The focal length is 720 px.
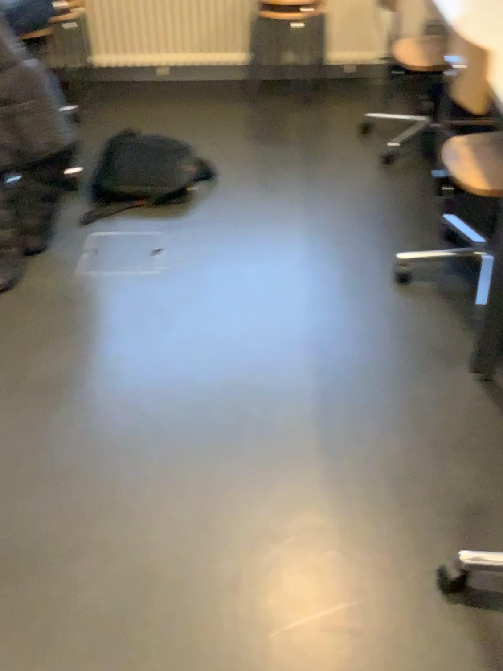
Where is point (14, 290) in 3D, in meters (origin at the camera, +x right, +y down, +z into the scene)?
(-0.80, -0.15, 2.39)

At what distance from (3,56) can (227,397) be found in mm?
1310

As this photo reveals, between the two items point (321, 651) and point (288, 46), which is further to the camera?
point (288, 46)

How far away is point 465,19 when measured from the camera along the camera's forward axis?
260 centimetres

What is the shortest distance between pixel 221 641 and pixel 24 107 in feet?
5.84

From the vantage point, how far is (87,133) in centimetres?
371

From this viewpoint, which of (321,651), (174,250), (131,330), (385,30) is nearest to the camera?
(321,651)

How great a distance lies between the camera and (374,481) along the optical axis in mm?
1751

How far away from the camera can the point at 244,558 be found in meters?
1.59

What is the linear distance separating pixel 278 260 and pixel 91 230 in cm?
74

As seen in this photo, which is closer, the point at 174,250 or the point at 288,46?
the point at 174,250

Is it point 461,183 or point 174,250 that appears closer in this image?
point 461,183

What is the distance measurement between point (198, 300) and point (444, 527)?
1.08 meters

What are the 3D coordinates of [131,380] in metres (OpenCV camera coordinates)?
(-0.34, 0.13, 2.04)

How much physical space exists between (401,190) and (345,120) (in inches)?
29.9

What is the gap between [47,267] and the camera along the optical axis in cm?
250

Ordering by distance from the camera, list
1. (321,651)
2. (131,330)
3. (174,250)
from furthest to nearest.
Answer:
(174,250), (131,330), (321,651)

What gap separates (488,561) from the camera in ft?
5.05

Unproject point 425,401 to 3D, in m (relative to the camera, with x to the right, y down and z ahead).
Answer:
(0.47, 0.18, 1.97)

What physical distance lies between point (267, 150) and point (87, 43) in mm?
1363

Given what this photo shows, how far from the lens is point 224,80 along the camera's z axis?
154 inches

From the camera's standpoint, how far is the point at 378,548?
160 cm

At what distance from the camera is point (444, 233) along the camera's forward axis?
266 cm
